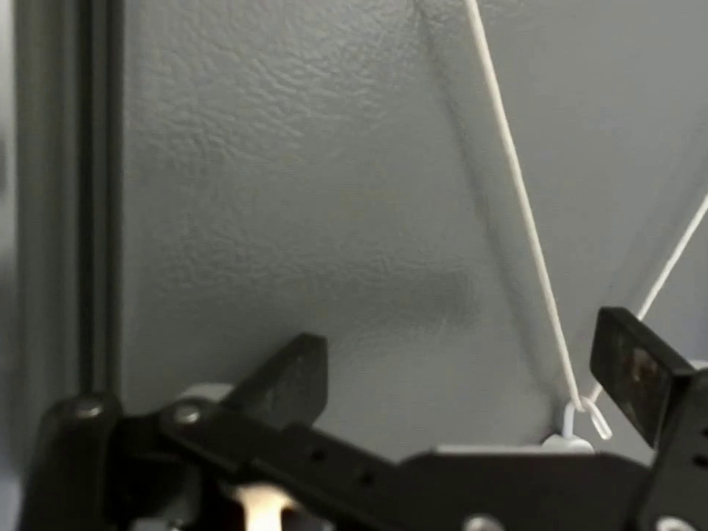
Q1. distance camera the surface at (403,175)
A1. 156 mm.

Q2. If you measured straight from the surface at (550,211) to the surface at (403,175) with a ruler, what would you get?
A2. 64 mm.

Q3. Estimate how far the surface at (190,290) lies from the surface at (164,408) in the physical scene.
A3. 32 mm.

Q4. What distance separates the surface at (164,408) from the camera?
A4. 104 mm.

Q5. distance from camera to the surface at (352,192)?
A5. 147 mm.

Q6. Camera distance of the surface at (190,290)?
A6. 127 mm.

